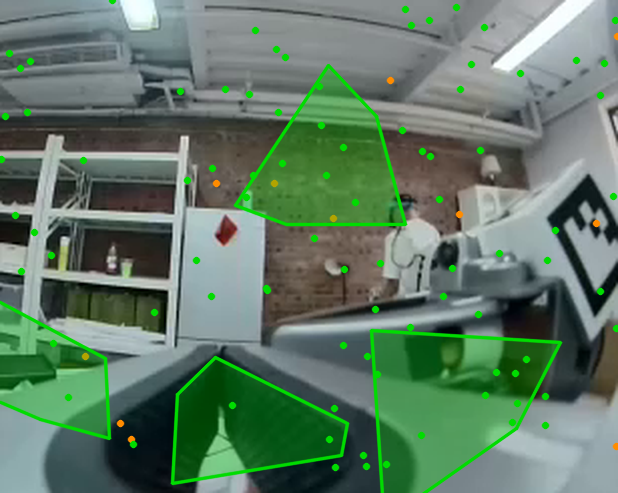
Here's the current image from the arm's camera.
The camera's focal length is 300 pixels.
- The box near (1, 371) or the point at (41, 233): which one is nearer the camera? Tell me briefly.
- It looks like the box near (1, 371) is nearer.
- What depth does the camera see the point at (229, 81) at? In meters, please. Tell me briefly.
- 2.54 m from the camera.
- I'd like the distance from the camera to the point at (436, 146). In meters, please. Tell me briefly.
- 3.26 m from the camera.
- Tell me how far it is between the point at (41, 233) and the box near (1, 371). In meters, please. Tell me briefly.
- About 1.54 m apart.
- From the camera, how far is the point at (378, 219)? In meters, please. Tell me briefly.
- Maybe 2.94 m.
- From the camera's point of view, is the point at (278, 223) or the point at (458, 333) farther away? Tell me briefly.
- The point at (278, 223) is the more distant one.
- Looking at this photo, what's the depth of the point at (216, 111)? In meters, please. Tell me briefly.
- It's roughly 2.34 m from the lens.
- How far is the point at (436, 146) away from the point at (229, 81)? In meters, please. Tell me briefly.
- 2.29 m
